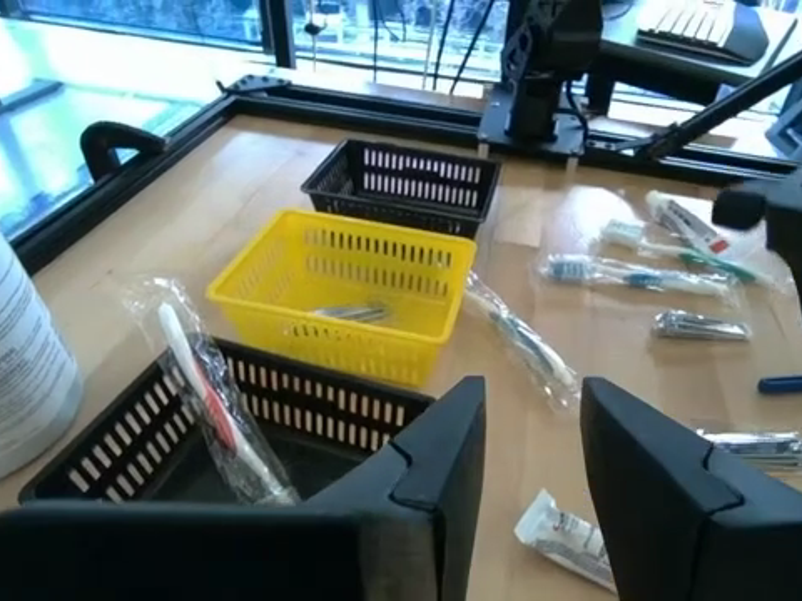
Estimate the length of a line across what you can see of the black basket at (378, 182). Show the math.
True size ≈ 16.2 cm
Opposite edges: (316, 170), (490, 201)
Size in pixels = √((490 - 316)² + (201 - 170)²) = 177 px
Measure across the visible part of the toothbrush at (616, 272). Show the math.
True size ≈ 16.3 cm
Opposite edges: (544, 267), (722, 281)
Size in pixels = √((722 - 544)² + (281 - 267)²) = 179 px
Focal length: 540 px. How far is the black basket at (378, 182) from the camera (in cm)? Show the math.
Distance from the camera = focal length × true size / size in pixels = 540 × 16.2 / 177 = 49.4 cm
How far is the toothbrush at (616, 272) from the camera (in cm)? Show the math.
Distance from the camera = focal length × true size / size in pixels = 540 × 16.3 / 179 = 49.2 cm
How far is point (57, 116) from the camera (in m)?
2.595
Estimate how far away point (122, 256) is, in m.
0.434
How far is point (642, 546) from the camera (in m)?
0.074
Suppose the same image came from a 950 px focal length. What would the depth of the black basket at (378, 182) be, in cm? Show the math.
Distance from the camera = focal length × true size / size in pixels = 950 × 16.2 / 177 = 86.9 cm
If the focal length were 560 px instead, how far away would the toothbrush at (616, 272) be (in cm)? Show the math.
Distance from the camera = focal length × true size / size in pixels = 560 × 16.3 / 179 = 51.0 cm
